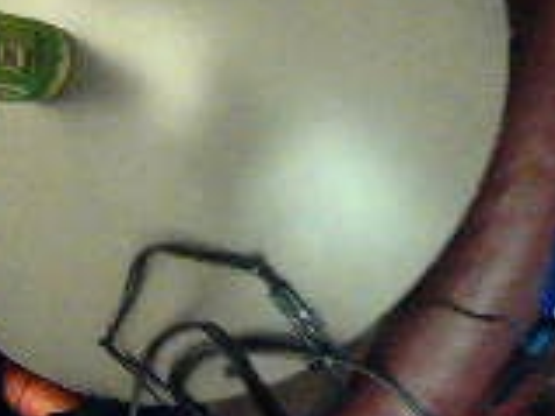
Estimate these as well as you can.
The point at (294, 96) has a depth from the camera of 136 mm.
In this photo, of the point at (294, 50) and the point at (431, 288), the more distant one is the point at (431, 288).
Relative to the camera, the point at (406, 239) is deeper than the point at (427, 57) by 30 mm.
Taking the point at (420, 1) as the reference, the point at (61, 194) is farther away by 28 mm.
